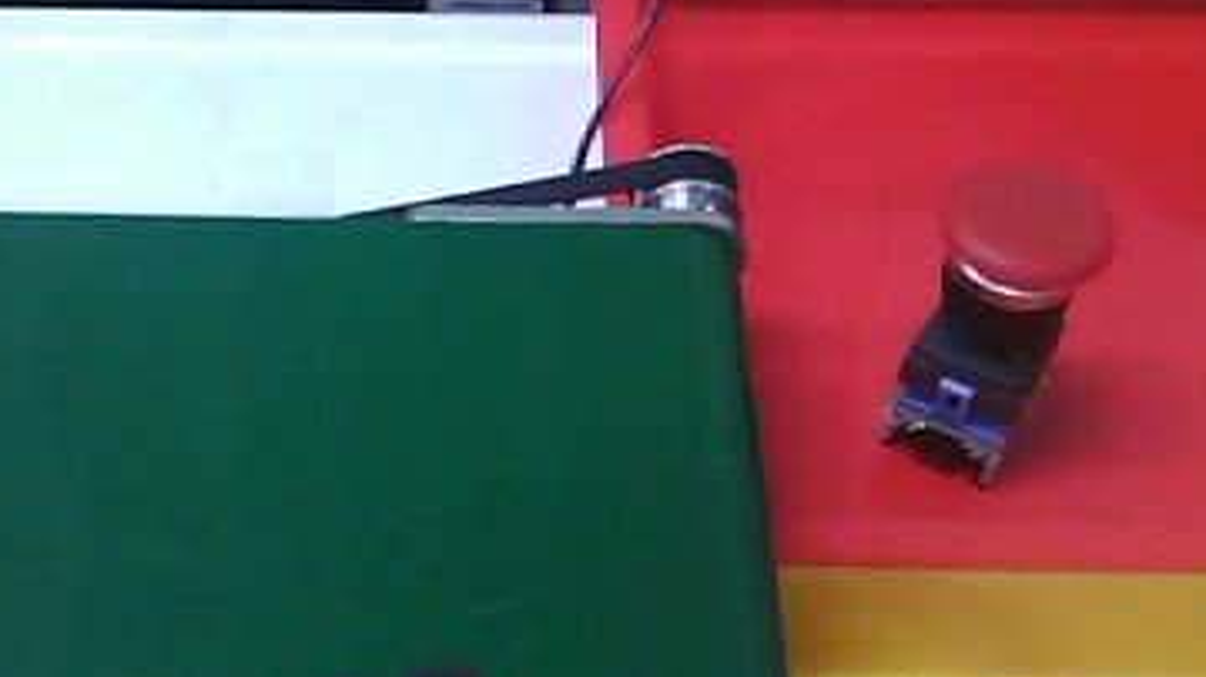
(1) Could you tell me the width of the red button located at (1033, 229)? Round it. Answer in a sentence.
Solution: That'd be about 4 centimeters.
